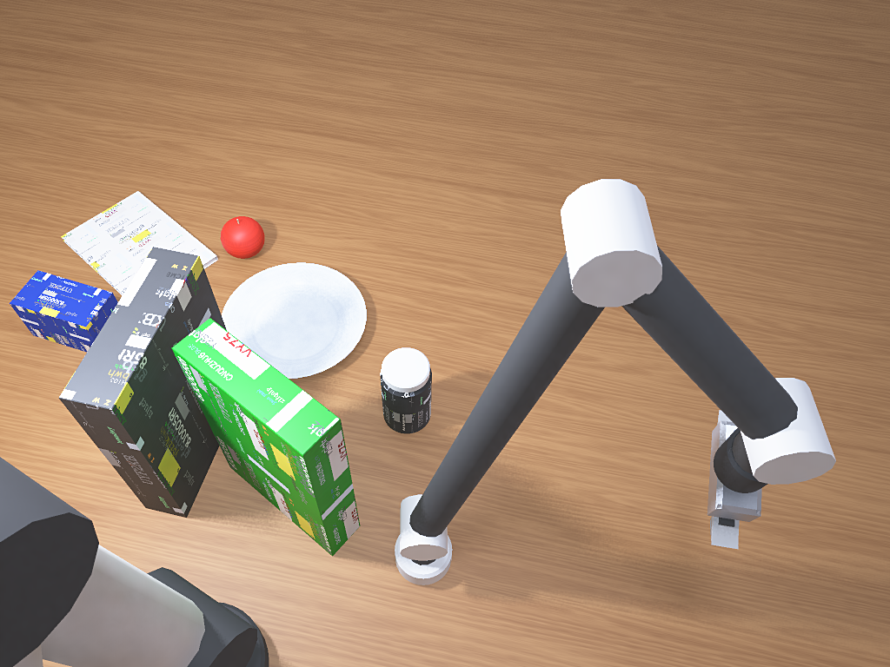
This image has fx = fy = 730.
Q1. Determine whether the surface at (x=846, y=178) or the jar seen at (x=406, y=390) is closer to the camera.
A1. The jar seen at (x=406, y=390) is nearer.

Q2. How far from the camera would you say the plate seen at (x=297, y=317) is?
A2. 45.5 inches from the camera.

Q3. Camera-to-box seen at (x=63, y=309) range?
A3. Around 41.5 inches.

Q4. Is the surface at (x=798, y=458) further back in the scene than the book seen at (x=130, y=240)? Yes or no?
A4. no

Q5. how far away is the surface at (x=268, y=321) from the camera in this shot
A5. About 45.2 inches.

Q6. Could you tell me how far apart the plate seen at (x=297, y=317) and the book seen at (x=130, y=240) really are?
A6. I'd say 13.1 inches.

